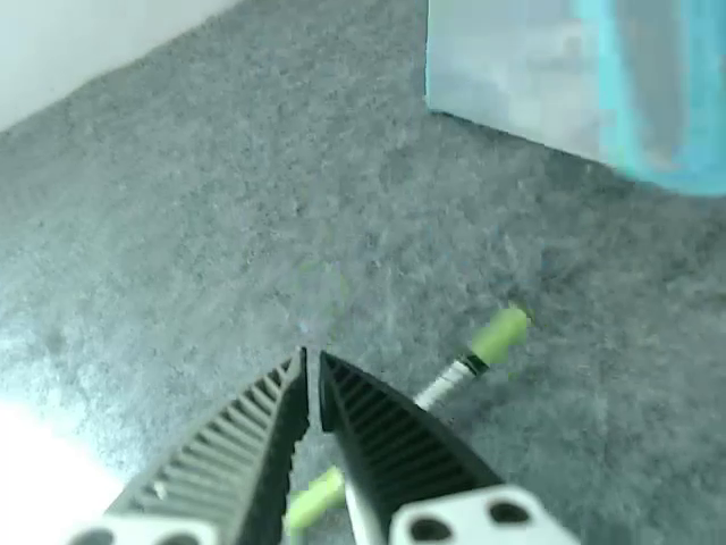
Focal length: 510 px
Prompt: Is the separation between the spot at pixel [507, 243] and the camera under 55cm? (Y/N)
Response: Y

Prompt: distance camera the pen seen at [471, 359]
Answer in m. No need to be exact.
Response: approximately 0.22m

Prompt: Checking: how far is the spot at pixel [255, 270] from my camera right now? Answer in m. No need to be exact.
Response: approximately 0.28m

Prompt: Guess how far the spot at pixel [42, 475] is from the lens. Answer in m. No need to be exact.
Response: approximately 0.26m

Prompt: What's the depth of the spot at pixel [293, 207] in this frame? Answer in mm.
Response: approximately 290mm

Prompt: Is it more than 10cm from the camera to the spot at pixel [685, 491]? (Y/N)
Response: Y

